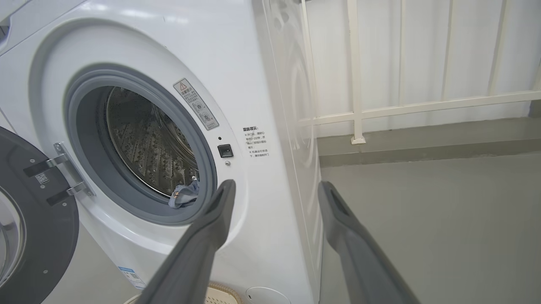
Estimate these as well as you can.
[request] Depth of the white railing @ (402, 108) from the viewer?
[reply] 92cm
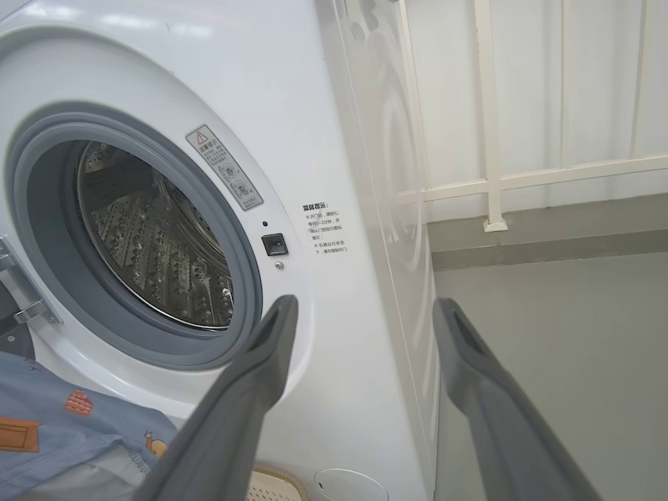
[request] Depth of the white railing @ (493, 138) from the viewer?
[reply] 89cm
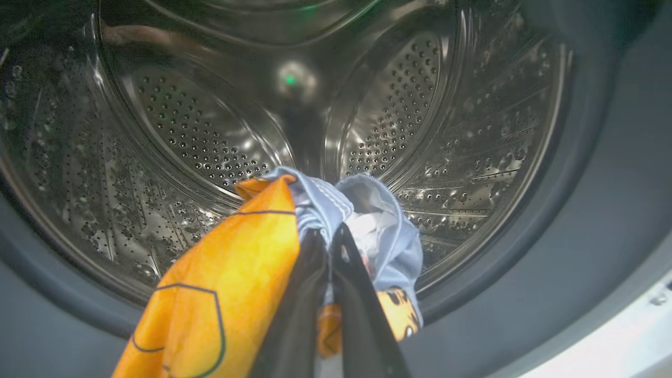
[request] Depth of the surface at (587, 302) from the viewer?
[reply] 13cm
